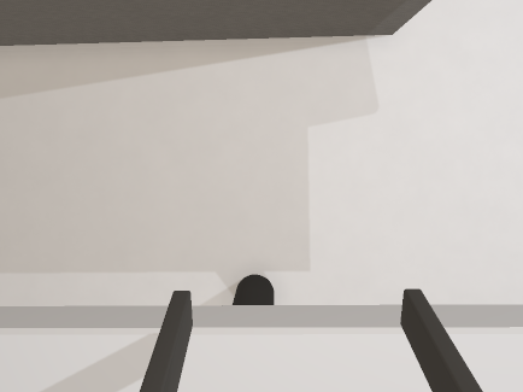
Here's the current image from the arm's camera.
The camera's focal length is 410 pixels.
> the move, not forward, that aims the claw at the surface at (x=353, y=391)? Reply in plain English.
The move is 0.028 m right and 0.064 m down.
